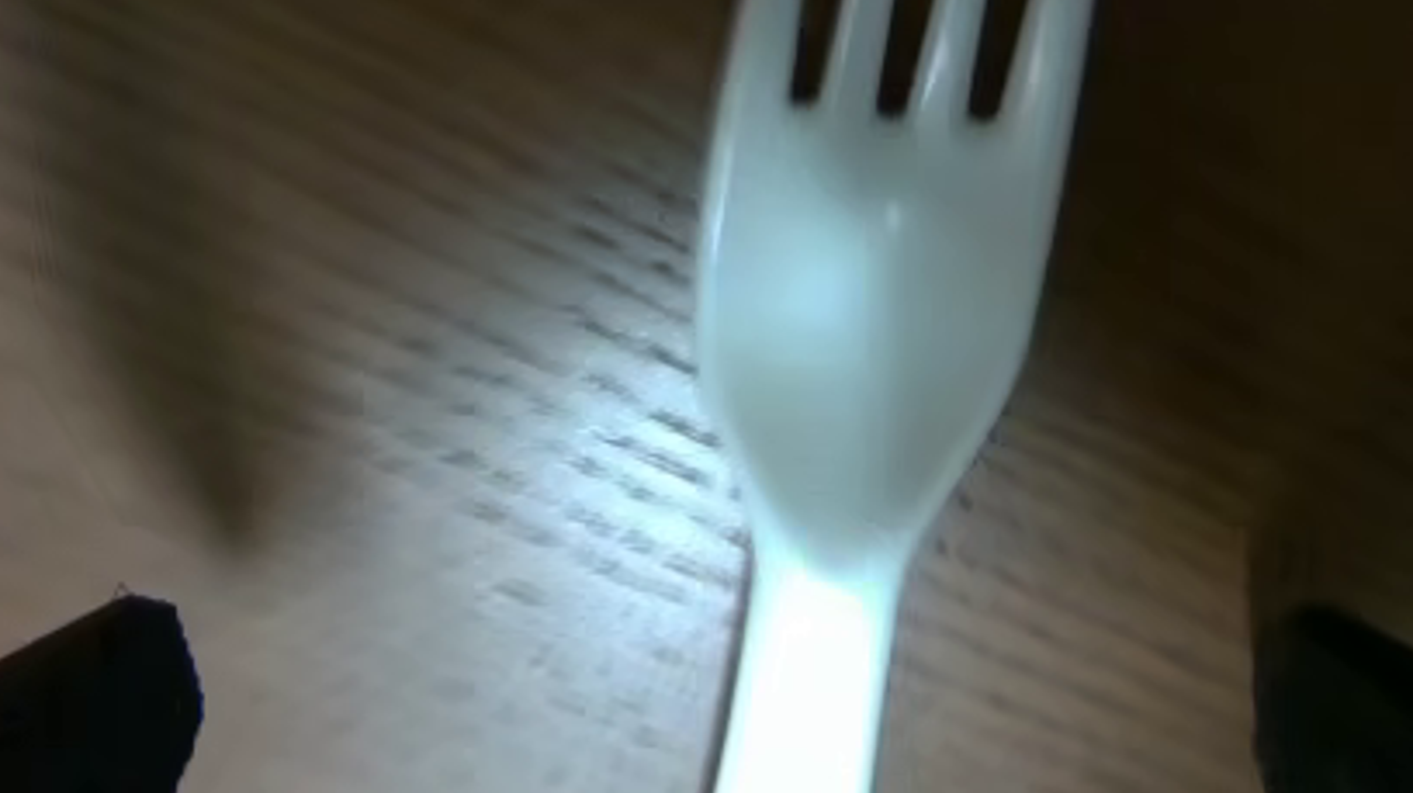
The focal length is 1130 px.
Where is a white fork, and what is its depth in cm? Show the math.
Position in the image: (888, 299)
Opposite edges: (698, 285), (1025, 343)
Size in the image = √((1025 − 698)² + (343 − 285)²) = 332 px
Real size ≈ 2.7 cm
Distance = focal length × real size ÷ size in the image = 1130 × 2.7 ÷ 332 = 9.2 cm
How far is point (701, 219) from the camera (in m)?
0.090
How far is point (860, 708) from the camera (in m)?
0.107
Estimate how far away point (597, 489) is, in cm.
10.2
